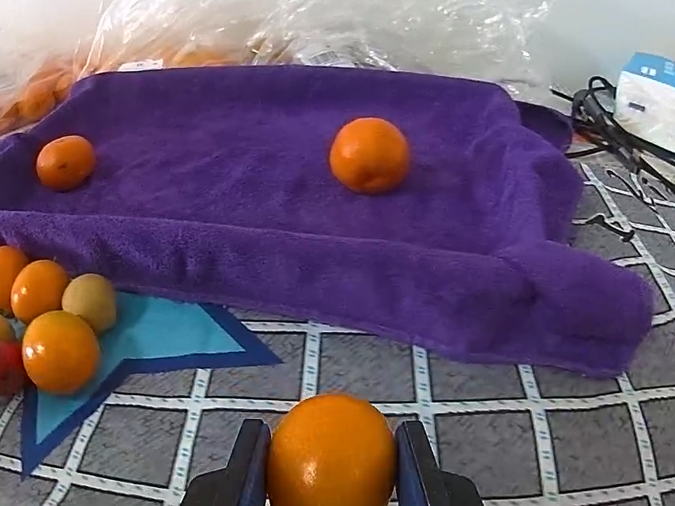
the rounder orange at (368,156) span across: 4.3 cm.
the orange fruit at (333,451) vs the rounder orange at (368,156) nearer: The orange fruit.
real distance the oval orange at (4,262) to the purple towel at (210,194): 12.2 cm.
